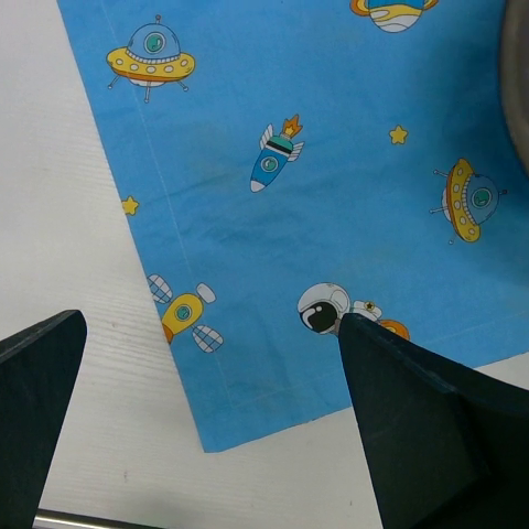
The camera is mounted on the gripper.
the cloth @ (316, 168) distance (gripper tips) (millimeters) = 175
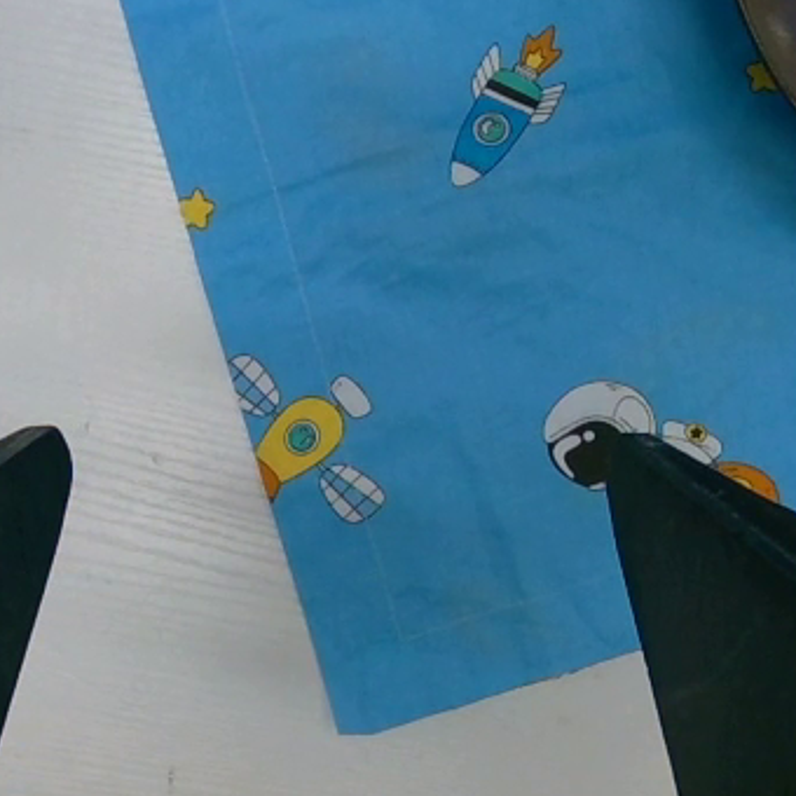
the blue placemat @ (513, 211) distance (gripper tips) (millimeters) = 162
